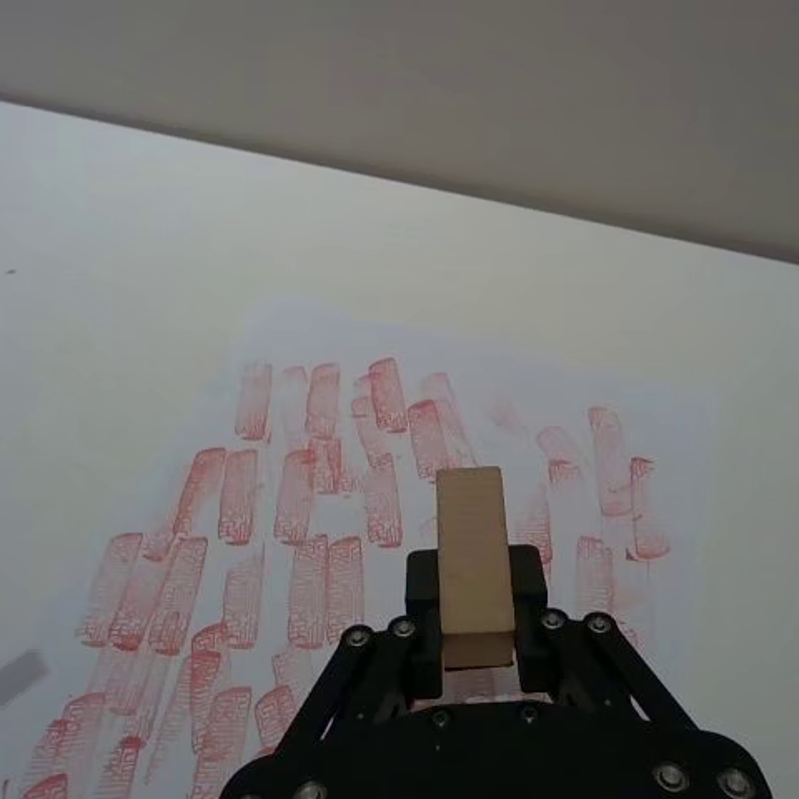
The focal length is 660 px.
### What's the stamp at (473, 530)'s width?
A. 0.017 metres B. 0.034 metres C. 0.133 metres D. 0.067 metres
A.

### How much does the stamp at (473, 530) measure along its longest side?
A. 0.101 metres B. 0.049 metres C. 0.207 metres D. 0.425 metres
B.

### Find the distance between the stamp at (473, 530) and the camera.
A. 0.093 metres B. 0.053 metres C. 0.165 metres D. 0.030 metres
C.

